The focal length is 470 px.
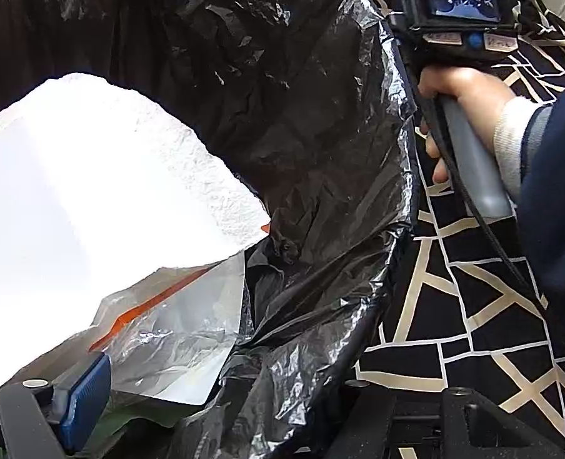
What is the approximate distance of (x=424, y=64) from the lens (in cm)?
30.3

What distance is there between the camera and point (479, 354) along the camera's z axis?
0.31 m

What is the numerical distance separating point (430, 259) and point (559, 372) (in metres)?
0.14

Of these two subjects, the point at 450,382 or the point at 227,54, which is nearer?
the point at 227,54

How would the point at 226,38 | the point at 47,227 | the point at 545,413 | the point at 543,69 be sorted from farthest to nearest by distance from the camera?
the point at 543,69, the point at 545,413, the point at 226,38, the point at 47,227

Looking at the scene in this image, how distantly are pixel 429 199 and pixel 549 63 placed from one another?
339mm

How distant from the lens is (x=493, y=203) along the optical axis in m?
0.28

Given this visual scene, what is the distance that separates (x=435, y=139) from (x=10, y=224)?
0.886 ft

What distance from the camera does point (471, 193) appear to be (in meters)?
0.29

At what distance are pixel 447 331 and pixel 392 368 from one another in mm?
51

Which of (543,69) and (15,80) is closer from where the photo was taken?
(15,80)

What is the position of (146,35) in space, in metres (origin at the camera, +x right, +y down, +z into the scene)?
(-0.066, -0.100, 0.219)

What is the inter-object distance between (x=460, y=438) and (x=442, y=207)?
0.33m

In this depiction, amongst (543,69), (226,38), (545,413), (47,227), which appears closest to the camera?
(47,227)

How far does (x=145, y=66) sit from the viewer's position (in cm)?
23.1

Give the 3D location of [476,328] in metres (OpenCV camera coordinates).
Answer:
(0.145, 0.070, 0.320)

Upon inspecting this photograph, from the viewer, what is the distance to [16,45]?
0.22m

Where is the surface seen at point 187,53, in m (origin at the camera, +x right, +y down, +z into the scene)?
(-0.044, -0.087, 0.216)

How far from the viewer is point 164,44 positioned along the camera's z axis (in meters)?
0.22

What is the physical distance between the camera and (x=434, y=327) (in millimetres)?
320

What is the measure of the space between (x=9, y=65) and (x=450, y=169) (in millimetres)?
286

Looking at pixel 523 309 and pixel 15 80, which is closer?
pixel 15 80

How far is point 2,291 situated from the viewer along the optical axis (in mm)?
147
